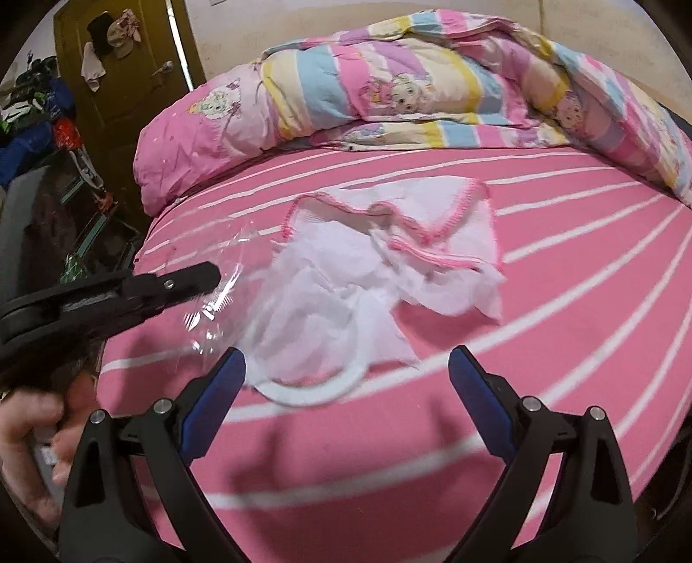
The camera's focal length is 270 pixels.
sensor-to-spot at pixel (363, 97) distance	37.9cm.
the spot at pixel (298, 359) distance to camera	17.8cm.
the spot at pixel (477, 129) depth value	38.8cm.
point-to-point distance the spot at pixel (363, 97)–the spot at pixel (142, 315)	44.1cm.
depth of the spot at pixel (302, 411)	16.0cm.
